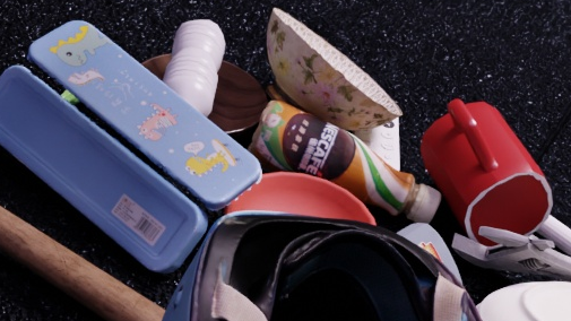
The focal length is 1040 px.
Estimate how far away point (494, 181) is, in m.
0.84
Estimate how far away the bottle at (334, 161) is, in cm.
88.1
